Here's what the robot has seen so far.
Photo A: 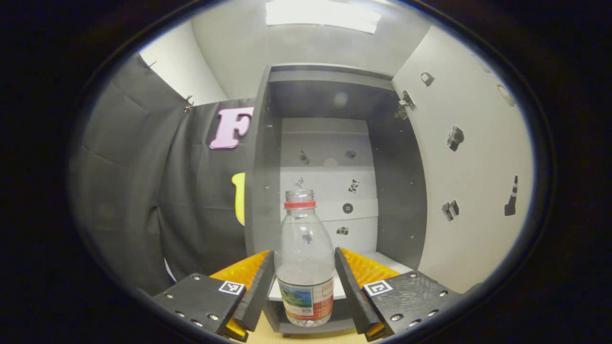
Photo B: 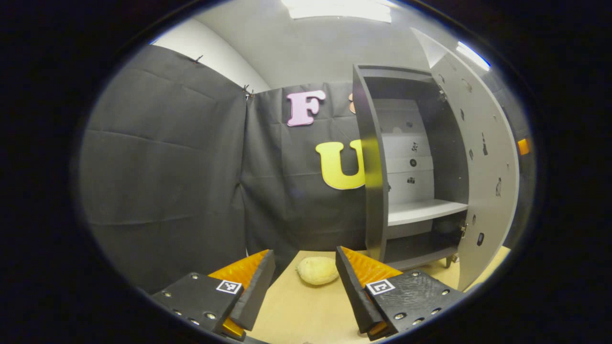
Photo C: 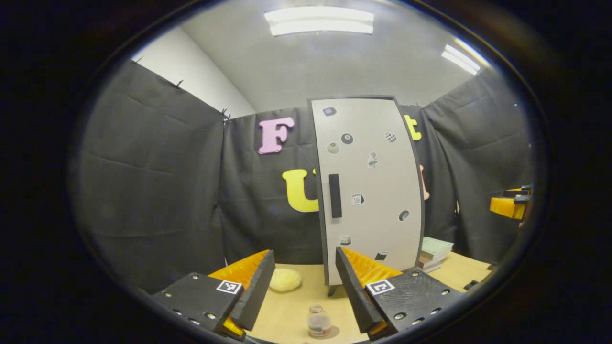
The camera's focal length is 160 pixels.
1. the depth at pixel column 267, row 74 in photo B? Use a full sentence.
Pixel column 267, row 74 in photo B sits 208.7 cm from the camera.
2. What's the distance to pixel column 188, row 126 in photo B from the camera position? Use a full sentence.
By my estimate, pixel column 188, row 126 in photo B is 61.1 cm from the camera.
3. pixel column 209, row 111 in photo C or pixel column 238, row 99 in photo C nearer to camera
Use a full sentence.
Between pixel column 209, row 111 in photo C and pixel column 238, row 99 in photo C, the one more in the foreground is pixel column 209, row 111 in photo C.
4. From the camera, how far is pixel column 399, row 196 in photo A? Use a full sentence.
The distance from the camera to pixel column 399, row 196 in photo A is 39.7 cm.
